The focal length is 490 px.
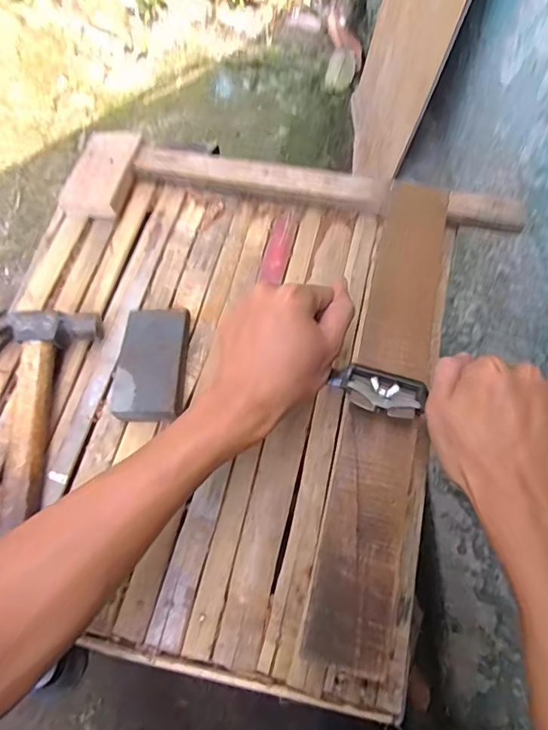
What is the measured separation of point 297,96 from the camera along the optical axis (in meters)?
1.115

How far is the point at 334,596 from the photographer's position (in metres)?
0.296

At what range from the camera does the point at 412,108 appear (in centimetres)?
71.8

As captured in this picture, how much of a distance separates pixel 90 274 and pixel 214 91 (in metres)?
0.874

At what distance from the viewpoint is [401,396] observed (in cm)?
33.0

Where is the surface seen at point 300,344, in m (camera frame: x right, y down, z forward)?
(0.017, -0.013, 0.310)

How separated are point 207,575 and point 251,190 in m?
0.338

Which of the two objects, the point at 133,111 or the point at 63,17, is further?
the point at 63,17

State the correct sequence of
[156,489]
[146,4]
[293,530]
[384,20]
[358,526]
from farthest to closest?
[146,4] → [384,20] → [293,530] → [358,526] → [156,489]

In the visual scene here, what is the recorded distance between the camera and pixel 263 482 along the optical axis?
1.218 feet

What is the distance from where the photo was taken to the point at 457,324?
0.709 meters

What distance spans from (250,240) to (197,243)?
50mm

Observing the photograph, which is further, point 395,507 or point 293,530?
point 293,530

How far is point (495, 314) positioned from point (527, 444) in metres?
0.392

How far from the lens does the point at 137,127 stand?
1.074 meters

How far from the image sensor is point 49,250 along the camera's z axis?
1.500ft

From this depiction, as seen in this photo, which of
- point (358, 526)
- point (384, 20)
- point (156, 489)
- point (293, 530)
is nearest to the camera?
point (156, 489)

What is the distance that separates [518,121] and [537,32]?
0.083 m

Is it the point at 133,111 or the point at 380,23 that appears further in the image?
the point at 133,111

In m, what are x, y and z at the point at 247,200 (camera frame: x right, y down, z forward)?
(-0.026, -0.159, 0.475)

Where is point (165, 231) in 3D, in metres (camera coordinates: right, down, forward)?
(-0.102, -0.126, 0.463)

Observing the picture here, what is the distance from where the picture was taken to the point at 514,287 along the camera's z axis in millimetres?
574

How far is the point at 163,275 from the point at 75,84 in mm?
972
